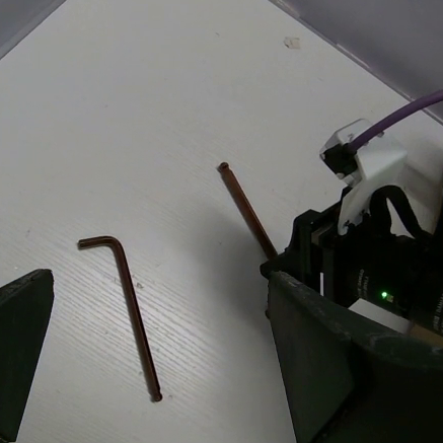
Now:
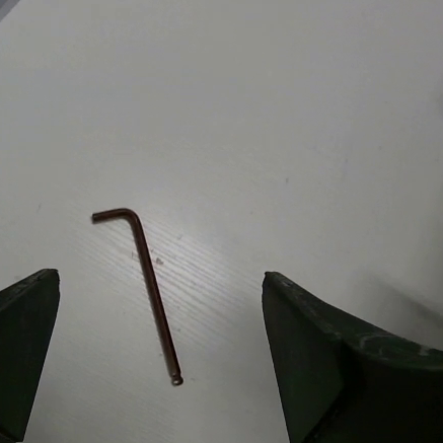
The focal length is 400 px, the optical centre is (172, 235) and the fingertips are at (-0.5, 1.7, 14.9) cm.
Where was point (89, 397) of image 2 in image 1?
[73, 412]
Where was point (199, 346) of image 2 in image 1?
[176, 365]
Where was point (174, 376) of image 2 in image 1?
[154, 393]
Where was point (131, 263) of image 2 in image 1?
[113, 286]
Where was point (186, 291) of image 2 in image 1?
[163, 313]
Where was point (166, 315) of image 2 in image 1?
[146, 336]
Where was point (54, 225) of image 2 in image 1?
[42, 249]
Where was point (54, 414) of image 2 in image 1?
[38, 427]
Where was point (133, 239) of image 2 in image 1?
[115, 265]
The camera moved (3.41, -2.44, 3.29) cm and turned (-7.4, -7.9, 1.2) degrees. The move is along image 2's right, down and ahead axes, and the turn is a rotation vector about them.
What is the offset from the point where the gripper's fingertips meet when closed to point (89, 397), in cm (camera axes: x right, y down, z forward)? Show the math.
Match in image 1: (73, 412)
Lens distortion: small
Without the rotation = (73, 412) rotated by (7.4, 7.9, -1.2) degrees = (136, 351)
Disparity in x = 136 - 89 = 47 px
Pixels from centre = 136 - 172 = -36 px
Depth = (focal length × move right - pixels from centre × move ahead) / disparity = (400 × 3.41 - (-36) × 3.29) / 47 = (1364 - (-118.44)) / 47 = 1482.44 / 47 = 31.5 cm
Right of the camera ≈ -6.6 cm
Down from the camera ≈ 12.9 cm
From the fingertips = (right, down, depth) - fingertips = (-6.6, 12.9, 31.5) - (-0.5, 1.7, 14.9) = (-6.1, 11.2, 16.6) cm
Between the fingers? no
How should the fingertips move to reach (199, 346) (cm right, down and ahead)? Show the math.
Match in image 1: (176, 365)
Lens distortion: small
Without the rotation = (176, 365) rotated by (7.4, 7.9, -1.2) degrees = (233, 310)
Disparity in y = 310 - 346 = -36 px
Pixels from centre = 310 - 235 = 75 px
Depth = (focal length × move down - pixels from centre × move ahead) / disparity = (400 × (-2.44) - 75 × 3.29) / (-36) = (-976 - 246.75) / (-36) = -1222.75 / (-36) = 34.0 cm
Right of the camera = (x - centre x) × depth / focal length = (199 - 172) × 34.0 / 400 = 2.3 cm
Down from the camera = (y - centre y) × depth / focal length = (346 - 235) × 34.0 / 400 = 9.4 cm
From the fingertips = (right, down, depth) - fingertips = (2.3, 9.4, 34.0) - (-0.5, 1.7, 14.9) = (2.8, 7.7, 19.1) cm
Between the fingers? no
